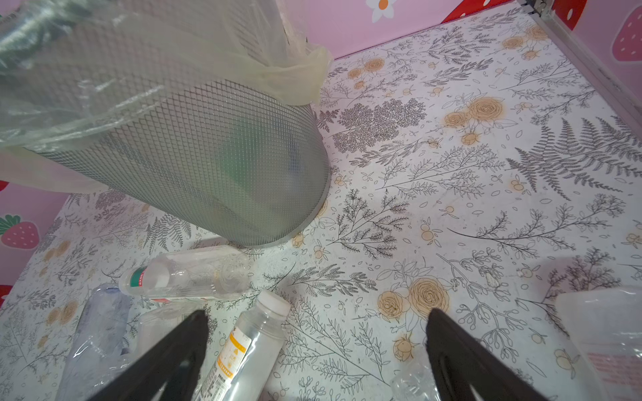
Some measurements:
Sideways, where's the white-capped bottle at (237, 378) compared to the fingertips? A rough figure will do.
8 cm left
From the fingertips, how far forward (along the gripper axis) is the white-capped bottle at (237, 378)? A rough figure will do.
roughly 6 cm
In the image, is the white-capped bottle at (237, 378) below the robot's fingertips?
yes
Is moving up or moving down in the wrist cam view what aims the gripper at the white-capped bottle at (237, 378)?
down
